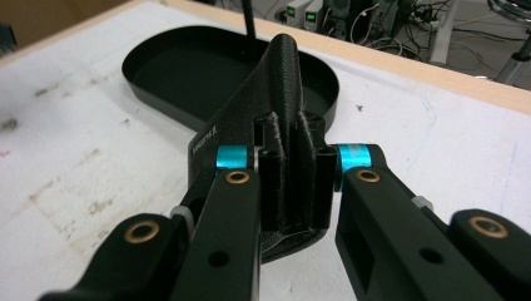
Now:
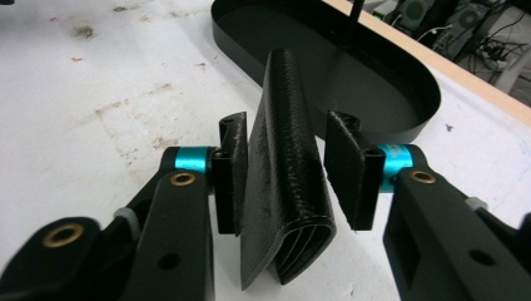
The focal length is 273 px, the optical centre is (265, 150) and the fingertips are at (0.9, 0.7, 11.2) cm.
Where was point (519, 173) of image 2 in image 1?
[426, 130]
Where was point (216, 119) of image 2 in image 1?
[145, 169]
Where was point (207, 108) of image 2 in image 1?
[136, 160]
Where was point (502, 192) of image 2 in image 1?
[414, 151]
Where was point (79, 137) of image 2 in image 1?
[16, 227]
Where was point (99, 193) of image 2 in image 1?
[42, 275]
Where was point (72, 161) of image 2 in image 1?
[11, 253]
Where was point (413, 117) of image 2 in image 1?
[324, 107]
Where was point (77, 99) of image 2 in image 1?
[9, 192]
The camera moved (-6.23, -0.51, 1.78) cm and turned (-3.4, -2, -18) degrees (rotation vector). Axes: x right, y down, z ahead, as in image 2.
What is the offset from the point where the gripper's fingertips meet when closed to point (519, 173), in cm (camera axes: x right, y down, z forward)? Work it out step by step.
Same point in image 1: (426, 130)
Lens distortion: small
Without the rotation = (426, 130) rotated by (3.4, 2, 18) degrees = (440, 167)
Disparity in x = 440 - 519 = -79 px
Pixels from centre = 440 - 265 = 175 px
Depth = (focal length × move right - pixels from centre × move ahead) / disparity = (273 × (-6.23) - 175 × 1.78) / (-79) = (-1700.79 - 311.5) / (-79) = -2012.29 / (-79) = 25.5 cm
Right of the camera ≈ 24.0 cm
Down from the camera ≈ 2.2 cm
Offset = (right, down, depth) - fingertips = (24.0, 2.2, 25.5) - (0.9, 0.7, 11.2) = (23.1, 1.5, 14.3) cm
Would closing now pinch that exact spot? no
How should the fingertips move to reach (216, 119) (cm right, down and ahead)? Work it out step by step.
Same point in image 1: (145, 169)
Lens distortion: small
Without the rotation = (145, 169) rotated by (3.4, 2, 18) degrees = (158, 117)
Disparity in x = 158 - 216 = -58 px
Pixels from centre = 158 - 265 = -107 px
Depth = (focal length × move right - pixels from centre × move ahead) / disparity = (273 × (-6.23) - (-107) × 1.78) / (-58) = (-1700.79 - (-190.46)) / (-58) = -1510.33 / (-58) = 26.0 cm
Right of the camera = (x - centre x) × depth / focal length = (216 - 265) × 26.0 / 273 = -4.7 cm
Down from the camera = (y - centre y) × depth / focal length = (119 - 150) × 26.0 / 273 = -3.0 cm
Offset = (right, down, depth) - fingertips = (-4.7, -3.0, 26.0) - (0.9, 0.7, 11.2) = (-5.6, -3.7, 14.8) cm
Would closing now pinch that exact spot? no
